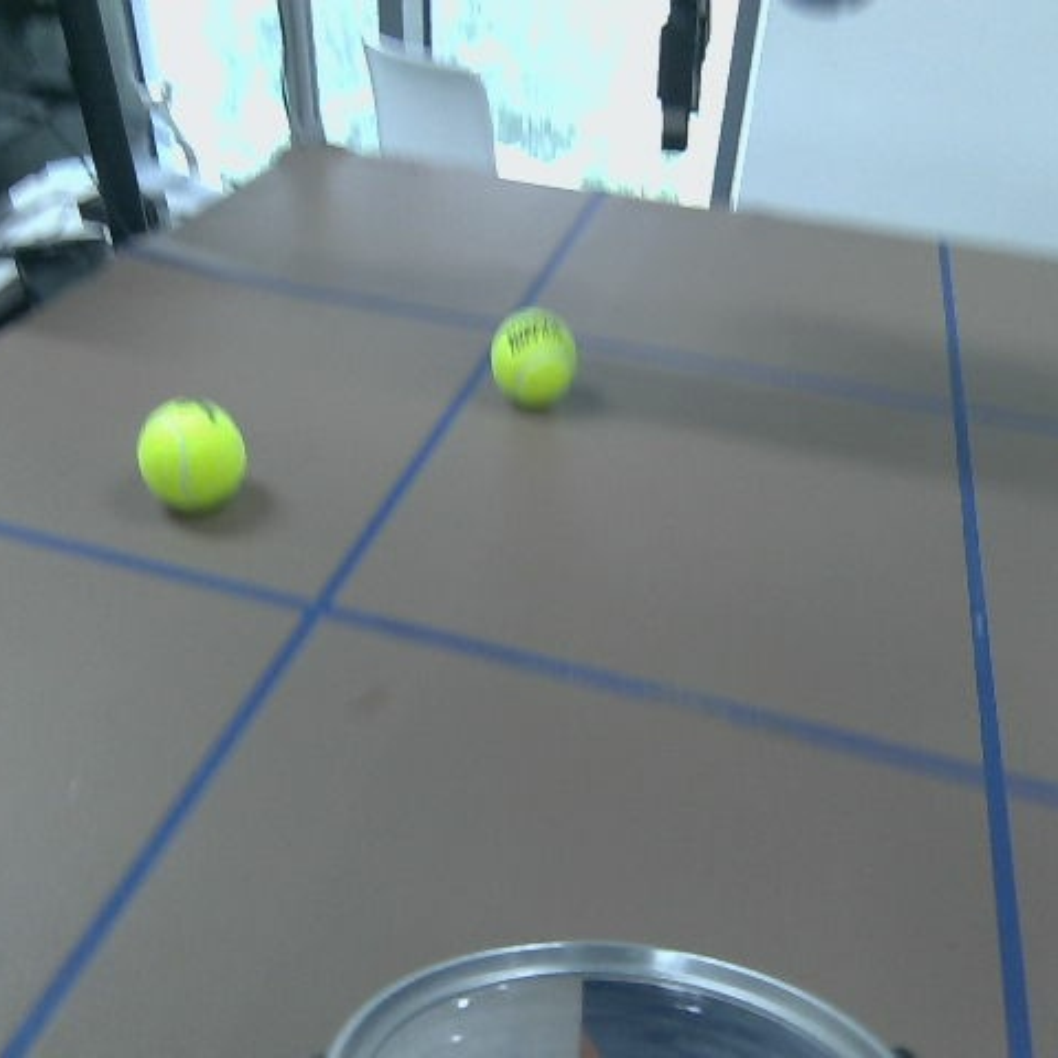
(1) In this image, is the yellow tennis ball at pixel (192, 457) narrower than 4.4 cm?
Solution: no
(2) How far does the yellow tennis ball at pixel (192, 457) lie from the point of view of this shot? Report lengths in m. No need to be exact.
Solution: 0.62
